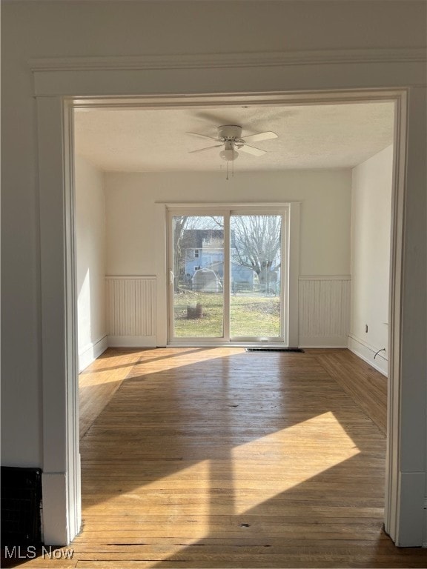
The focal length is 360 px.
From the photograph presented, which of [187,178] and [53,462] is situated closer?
[53,462]

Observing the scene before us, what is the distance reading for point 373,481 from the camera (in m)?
2.16

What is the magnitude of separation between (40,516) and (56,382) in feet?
2.06

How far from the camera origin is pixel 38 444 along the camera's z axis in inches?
66.4

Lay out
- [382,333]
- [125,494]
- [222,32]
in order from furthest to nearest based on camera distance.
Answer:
[382,333]
[125,494]
[222,32]

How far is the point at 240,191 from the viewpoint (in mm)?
5258

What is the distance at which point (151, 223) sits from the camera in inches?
208

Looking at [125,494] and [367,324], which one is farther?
[367,324]

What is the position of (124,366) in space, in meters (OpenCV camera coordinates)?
(-1.10, 1.01, 4.47)

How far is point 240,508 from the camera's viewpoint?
192 cm

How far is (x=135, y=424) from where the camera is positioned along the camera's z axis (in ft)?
9.45

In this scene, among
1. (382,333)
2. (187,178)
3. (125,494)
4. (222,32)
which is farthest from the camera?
(187,178)

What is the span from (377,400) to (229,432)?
1554 millimetres

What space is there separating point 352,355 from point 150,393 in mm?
2879

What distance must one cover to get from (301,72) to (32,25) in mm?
1198

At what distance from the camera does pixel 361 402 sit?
3.35 metres

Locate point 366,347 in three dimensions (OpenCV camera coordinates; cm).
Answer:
(200, 83, 474)

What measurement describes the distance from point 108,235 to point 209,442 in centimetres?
362

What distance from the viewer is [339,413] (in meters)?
3.11

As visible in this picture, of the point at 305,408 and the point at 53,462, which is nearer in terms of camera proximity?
the point at 53,462

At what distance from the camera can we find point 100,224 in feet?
16.7

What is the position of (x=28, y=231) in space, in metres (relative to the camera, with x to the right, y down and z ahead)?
(-0.84, -0.24, 1.65)

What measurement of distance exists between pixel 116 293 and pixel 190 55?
415 centimetres
